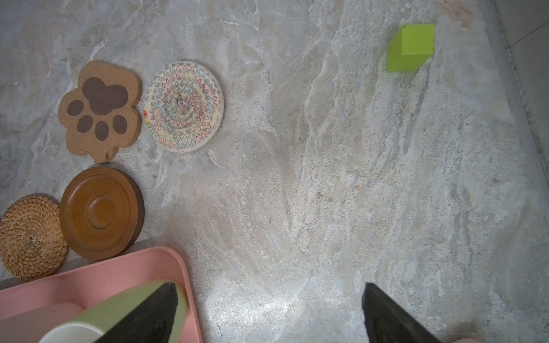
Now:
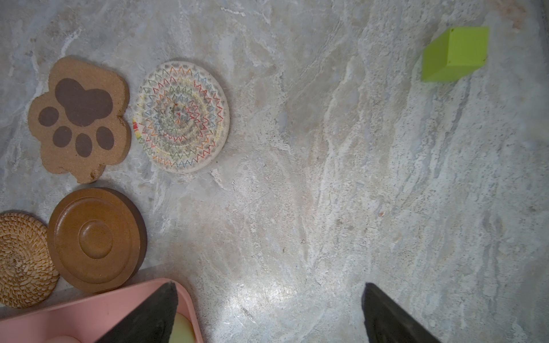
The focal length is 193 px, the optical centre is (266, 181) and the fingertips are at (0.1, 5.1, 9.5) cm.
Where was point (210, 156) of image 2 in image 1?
[206, 137]
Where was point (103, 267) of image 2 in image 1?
[102, 238]
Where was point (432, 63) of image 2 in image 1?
[392, 56]
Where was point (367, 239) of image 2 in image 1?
[345, 210]
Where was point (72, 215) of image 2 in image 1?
[83, 189]
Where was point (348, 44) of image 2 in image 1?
[323, 44]
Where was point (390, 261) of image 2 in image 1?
[368, 231]
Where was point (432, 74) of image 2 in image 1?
[393, 64]
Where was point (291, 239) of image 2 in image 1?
[277, 211]
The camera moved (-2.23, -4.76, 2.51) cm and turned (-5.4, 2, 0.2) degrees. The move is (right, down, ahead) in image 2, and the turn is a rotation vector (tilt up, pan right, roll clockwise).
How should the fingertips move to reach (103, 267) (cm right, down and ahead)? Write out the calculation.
Match in image 1: (102, 238)
Lens distortion: small
Corrected for the turn = (102, 238) rotated by (5.4, -2, -0.2) degrees = (94, 221)
Parallax in y = 221 - 267 = -46 px
Pixels from centre = 221 - 181 = 40 px
Depth = (focal length * move down - pixels from centre * move ahead) / parallax = (193 * (-4.76) - 40 * 2.51) / (-46) = (-918.68 - 100.4) / (-46) = -1019.08 / (-46) = 22.2 cm
Right of the camera ~ -18.8 cm
Down from the camera ~ 9.3 cm
Offset = (right, down, depth) - fingertips = (-18.8, 9.3, 22.2) - (0.1, 5.1, 9.5) = (-18.9, 4.2, 12.7) cm
Would closing now pinch that exact spot? no
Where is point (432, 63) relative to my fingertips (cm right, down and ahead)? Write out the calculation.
Match in image 1: (392, 56)
Lens distortion: small
Corrected for the turn = (392, 56) rotated by (5.4, -2, -0.2) degrees = (390, 31)
Parallax in x = 390 - 432 = -42 px
Pixels from centre = 390 - 266 = 124 px
Depth = (focal length * move right - pixels from centre * move ahead) / parallax = (193 * (-2.23) - 124 * 2.51) / (-42) = (-430.39 - 311.24) / (-42) = -741.63 / (-42) = 17.7 cm
Right of the camera ~ 15.3 cm
Down from the camera ~ -10.1 cm
Offset = (right, down, depth) - fingertips = (15.3, -10.1, 17.7) - (0.1, 5.1, 9.5) = (15.2, -15.2, 8.2) cm
Would closing now pinch that exact spot? no
